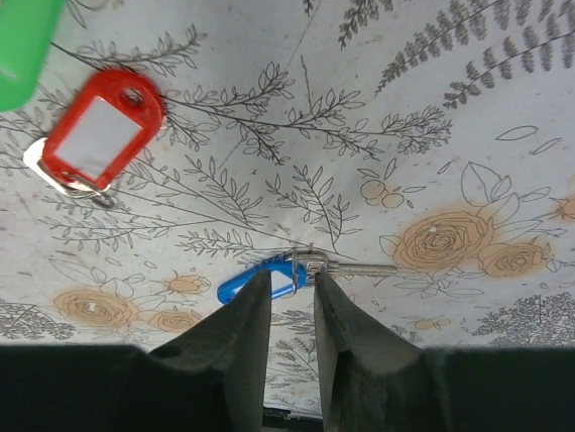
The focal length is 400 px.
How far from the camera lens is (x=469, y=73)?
0.11 m

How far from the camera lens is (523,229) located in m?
0.16

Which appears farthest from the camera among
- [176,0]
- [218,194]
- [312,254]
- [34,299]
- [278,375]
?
[278,375]

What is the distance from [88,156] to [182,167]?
0.093 feet

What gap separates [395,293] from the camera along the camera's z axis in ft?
0.65

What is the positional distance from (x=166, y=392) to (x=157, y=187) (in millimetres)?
106

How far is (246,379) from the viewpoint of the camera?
0.08 meters

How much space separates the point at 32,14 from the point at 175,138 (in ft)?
0.15

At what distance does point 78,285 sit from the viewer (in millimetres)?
184

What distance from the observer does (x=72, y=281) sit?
7.12 inches

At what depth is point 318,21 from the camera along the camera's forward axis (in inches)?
3.90

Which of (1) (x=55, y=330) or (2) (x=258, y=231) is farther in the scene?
(1) (x=55, y=330)

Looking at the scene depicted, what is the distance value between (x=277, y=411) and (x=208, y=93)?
0.31 meters

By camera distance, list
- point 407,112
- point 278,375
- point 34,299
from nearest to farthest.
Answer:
point 407,112 → point 34,299 → point 278,375

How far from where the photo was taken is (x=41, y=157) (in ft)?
0.41

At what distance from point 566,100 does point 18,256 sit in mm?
210

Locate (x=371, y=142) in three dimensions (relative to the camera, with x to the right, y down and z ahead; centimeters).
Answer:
(2.7, -2.3, 12.7)

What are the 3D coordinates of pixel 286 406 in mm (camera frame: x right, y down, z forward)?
(0, 162, 331)

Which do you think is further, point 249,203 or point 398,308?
point 398,308

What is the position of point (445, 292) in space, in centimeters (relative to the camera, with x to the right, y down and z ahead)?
(8.0, 3.9, 19.7)

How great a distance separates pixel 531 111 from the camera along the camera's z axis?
12.0 cm

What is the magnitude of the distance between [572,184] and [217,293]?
0.16m

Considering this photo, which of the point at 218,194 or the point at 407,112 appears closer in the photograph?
the point at 407,112
